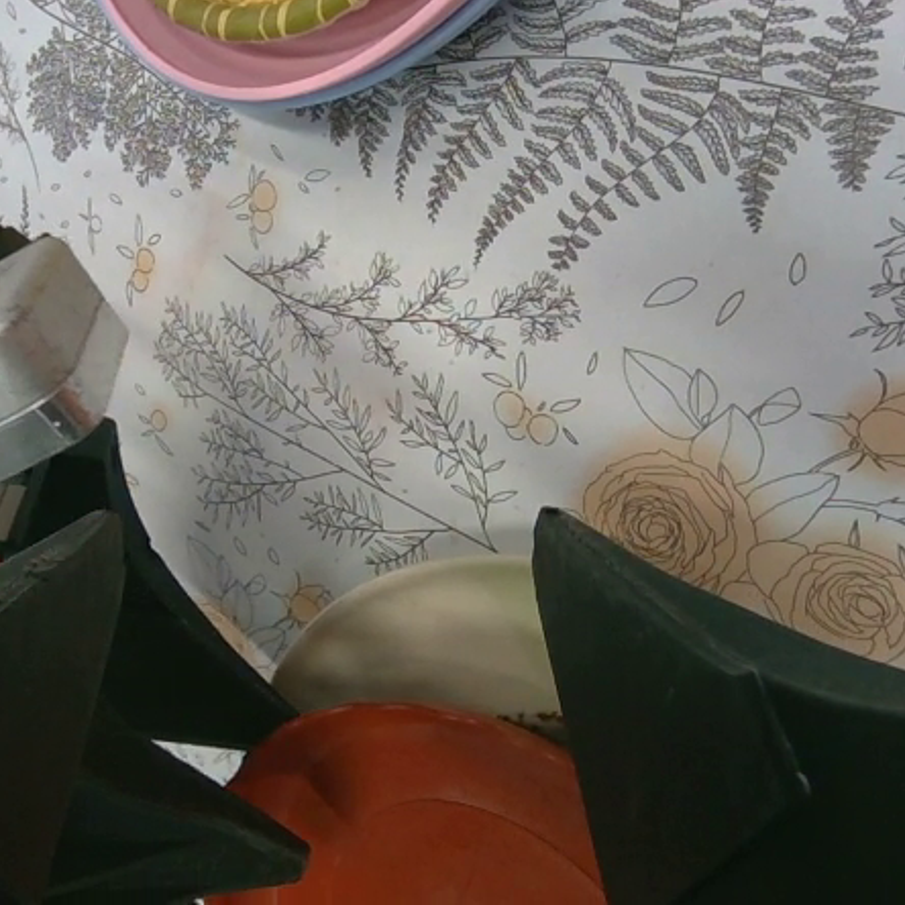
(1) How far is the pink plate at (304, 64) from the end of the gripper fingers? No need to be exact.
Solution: Something like 12 centimeters.
